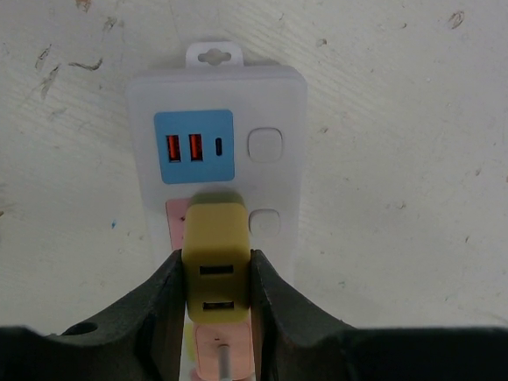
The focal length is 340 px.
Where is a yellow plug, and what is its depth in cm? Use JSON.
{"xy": [217, 252], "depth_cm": 12.9}
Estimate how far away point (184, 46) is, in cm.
16.6
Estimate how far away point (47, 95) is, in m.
0.171
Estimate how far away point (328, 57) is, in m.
0.173
